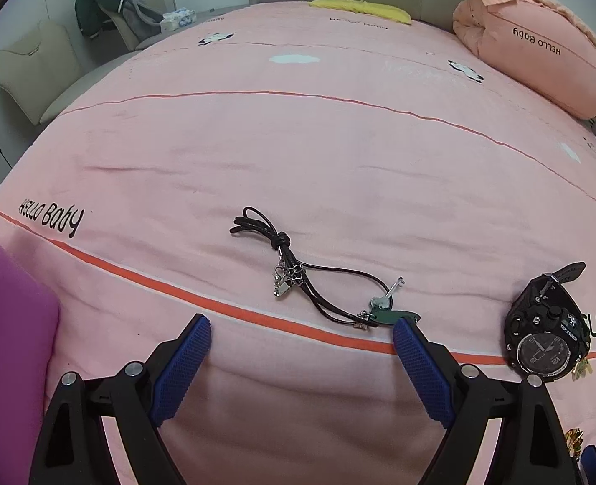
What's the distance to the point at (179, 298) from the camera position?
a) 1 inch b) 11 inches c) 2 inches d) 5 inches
d) 5 inches
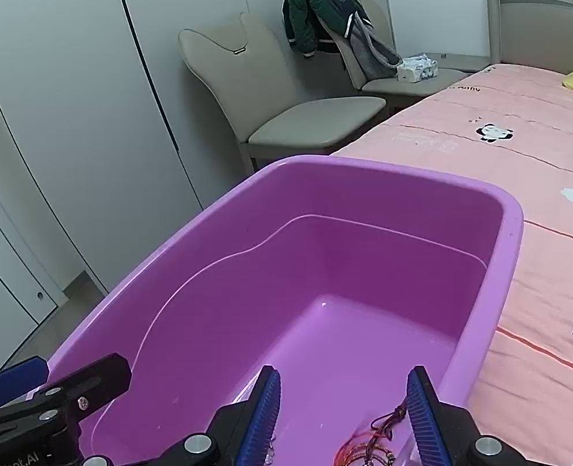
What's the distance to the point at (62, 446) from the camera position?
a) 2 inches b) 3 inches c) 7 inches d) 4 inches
b) 3 inches
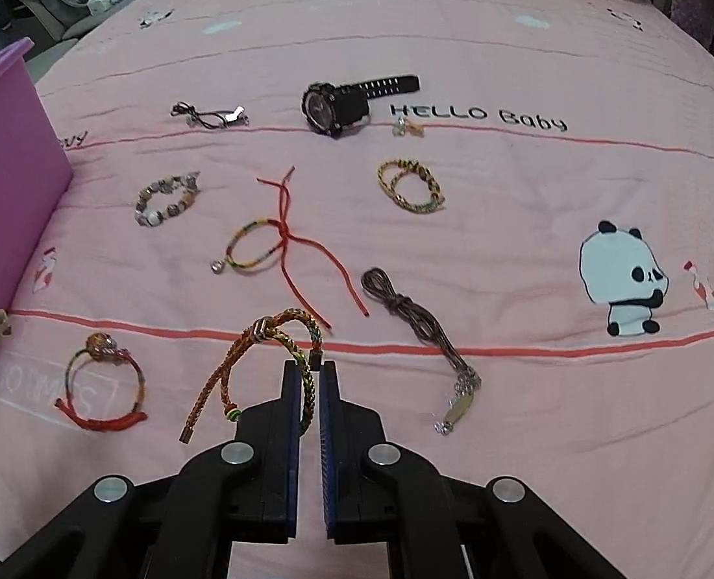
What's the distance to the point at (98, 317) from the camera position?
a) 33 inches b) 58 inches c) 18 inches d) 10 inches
d) 10 inches
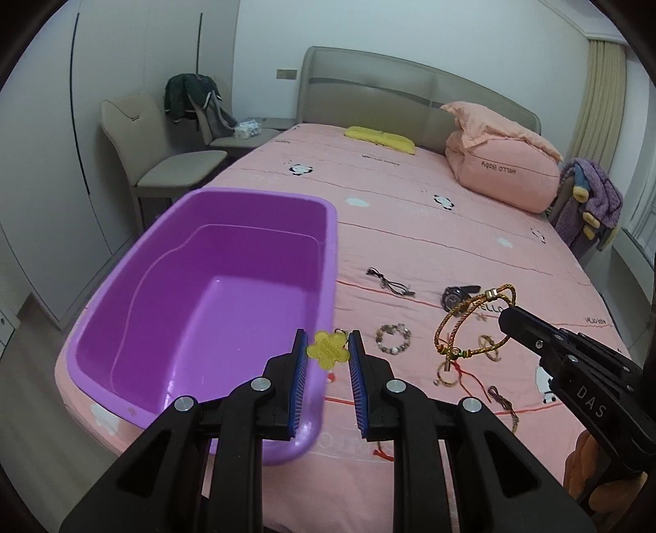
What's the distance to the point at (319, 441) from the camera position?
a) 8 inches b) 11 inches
b) 11 inches
